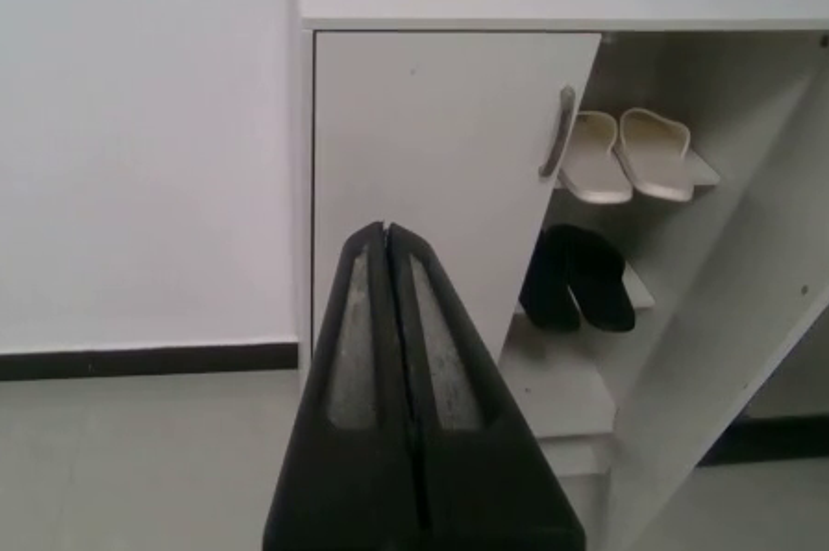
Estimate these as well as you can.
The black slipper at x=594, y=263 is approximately 9 cm in width.
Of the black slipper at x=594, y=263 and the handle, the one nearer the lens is the handle.
